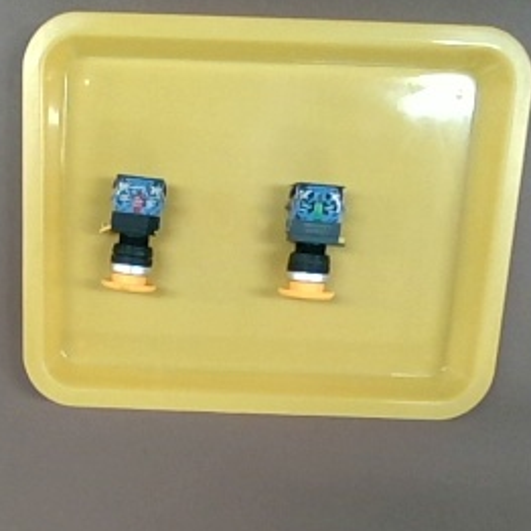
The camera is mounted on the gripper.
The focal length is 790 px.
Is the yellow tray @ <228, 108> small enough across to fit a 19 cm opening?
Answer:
no
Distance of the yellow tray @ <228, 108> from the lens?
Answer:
540 mm
